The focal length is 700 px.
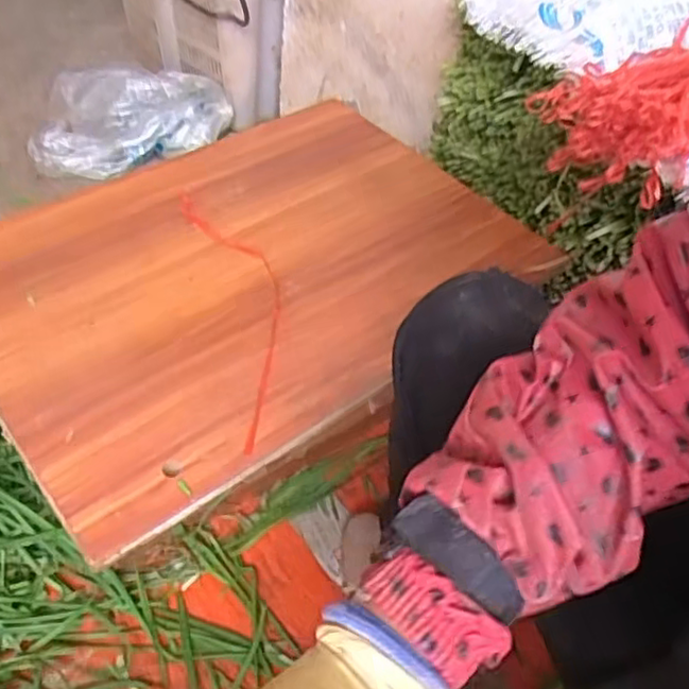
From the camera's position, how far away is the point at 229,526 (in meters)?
0.812

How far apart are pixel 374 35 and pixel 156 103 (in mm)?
435

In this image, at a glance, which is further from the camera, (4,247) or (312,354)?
(4,247)

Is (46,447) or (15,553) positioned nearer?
(46,447)

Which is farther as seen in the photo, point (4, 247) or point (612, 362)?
point (4, 247)

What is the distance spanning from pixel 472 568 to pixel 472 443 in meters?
0.065

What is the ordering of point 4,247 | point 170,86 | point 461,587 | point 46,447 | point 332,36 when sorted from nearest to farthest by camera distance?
point 461,587, point 46,447, point 4,247, point 332,36, point 170,86

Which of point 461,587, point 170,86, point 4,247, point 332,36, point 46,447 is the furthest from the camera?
point 170,86

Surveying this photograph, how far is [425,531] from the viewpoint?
11.62 inches

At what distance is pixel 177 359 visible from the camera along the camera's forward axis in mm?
618

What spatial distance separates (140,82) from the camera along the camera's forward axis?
47.62 inches

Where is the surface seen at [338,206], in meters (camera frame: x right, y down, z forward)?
(-0.008, -0.155, 0.780)

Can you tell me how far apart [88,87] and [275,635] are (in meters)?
1.025

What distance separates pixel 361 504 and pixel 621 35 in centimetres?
60.6

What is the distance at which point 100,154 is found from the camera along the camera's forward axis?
1301 millimetres

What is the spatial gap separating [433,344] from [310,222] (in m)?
0.323

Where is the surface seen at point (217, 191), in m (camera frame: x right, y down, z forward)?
(-0.144, -0.173, 0.779)

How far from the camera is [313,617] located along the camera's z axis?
774 mm

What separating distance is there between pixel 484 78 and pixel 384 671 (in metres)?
0.789

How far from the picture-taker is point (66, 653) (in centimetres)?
71.3

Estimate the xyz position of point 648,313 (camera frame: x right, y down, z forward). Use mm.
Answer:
(129, -13, 303)

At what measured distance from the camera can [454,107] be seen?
94.0 cm

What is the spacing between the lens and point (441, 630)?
272 mm
